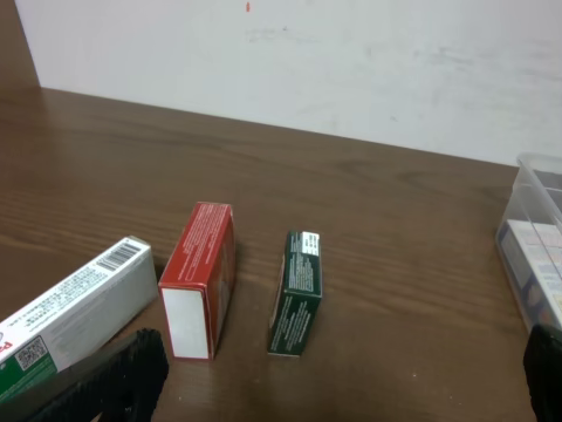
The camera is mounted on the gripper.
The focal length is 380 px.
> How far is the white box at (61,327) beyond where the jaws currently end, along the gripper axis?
9.6 centimetres
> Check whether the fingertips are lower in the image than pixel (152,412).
no
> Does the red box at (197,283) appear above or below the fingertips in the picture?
above
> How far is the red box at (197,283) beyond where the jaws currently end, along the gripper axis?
11.0 centimetres
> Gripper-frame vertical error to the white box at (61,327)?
down: 8.4 centimetres
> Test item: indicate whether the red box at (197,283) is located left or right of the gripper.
left
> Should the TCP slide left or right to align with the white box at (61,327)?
left
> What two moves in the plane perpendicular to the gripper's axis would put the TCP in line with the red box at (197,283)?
left: 8.1 centimetres, down: 6.3 centimetres
